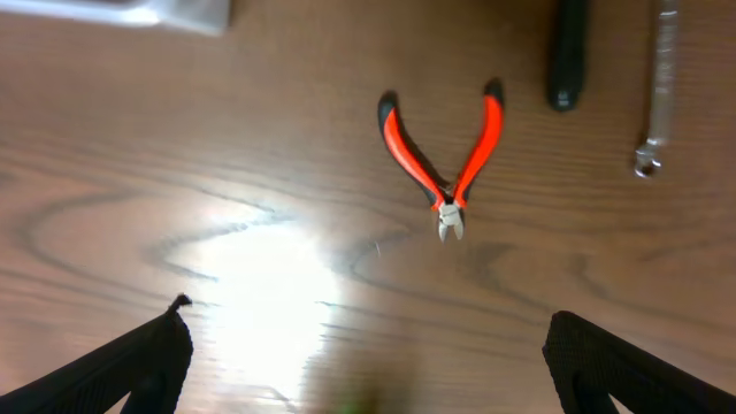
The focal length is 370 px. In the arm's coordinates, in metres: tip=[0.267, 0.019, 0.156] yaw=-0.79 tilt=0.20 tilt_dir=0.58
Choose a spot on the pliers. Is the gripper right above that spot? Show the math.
Pliers: at (449, 202)
Where the gripper would land: (356, 198)
Error right in the picture ≈ 0.063 m
Error up in the picture ≈ -0.002 m
Picture right, in the arm's axes = (cos(yaw), sin(yaw)) = (cos(-0.79), sin(-0.79)) = (0.704, -0.710)
Picture up, in the arm's axes = (-sin(yaw), cos(yaw)) = (0.710, 0.704)
Move = error right × picture right + error up × picture up = 0.063 × (0.704, -0.710) + (-0.002) × (0.710, 0.704) = (0.043, -0.046) m
Goal = tip + move = (0.267, 0.019) + (0.043, -0.046) = (0.310, -0.027) m
Distance to move = √(0.043² + (-0.046)²) = 0.063 m
Lined up (within 0.02 m)? 0.063 ≥ 0.02, so no
